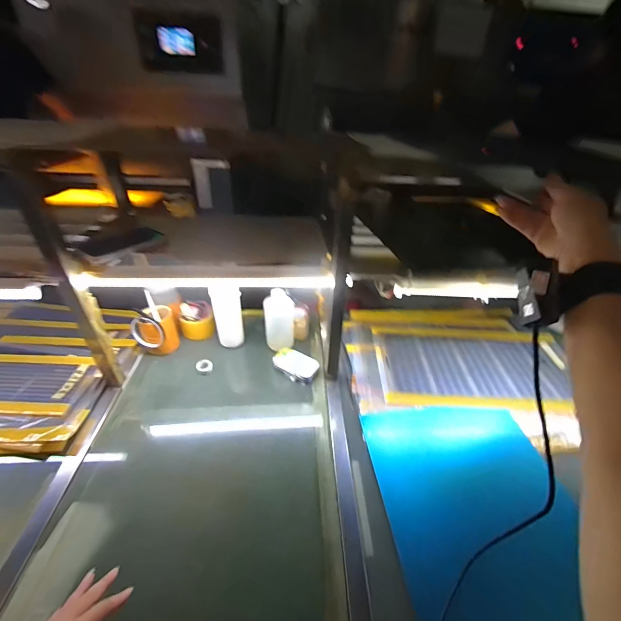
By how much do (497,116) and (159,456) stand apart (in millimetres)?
2331

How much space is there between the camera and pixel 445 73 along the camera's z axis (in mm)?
1950

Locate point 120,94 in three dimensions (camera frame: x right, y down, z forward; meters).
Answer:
(-1.018, -1.157, 1.757)

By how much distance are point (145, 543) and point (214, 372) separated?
0.351 metres

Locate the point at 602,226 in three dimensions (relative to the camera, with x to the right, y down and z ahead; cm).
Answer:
(30.1, -8.6, 32.9)

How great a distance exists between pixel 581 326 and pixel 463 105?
2255 mm

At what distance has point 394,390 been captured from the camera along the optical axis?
0.764m

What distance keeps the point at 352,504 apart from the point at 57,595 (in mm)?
433

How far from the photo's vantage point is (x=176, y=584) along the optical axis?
474 mm

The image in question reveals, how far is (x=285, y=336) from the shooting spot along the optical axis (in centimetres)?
85.1

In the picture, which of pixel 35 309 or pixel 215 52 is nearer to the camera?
pixel 35 309

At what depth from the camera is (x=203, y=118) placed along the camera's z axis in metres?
1.801

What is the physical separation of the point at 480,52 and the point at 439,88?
27.4 cm

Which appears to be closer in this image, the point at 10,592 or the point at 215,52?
the point at 10,592

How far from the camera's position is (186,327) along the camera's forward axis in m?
0.863

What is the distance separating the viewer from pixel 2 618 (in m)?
0.422

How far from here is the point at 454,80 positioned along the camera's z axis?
6.315ft

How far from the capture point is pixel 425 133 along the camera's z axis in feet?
7.130

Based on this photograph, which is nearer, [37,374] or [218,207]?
[37,374]

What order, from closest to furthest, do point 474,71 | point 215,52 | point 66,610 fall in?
1. point 66,610
2. point 215,52
3. point 474,71

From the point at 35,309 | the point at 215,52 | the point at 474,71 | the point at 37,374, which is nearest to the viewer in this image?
the point at 37,374

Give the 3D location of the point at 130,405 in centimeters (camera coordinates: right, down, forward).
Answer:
(-38.3, 20.5, 69.7)

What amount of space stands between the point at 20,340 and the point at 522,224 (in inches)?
42.96
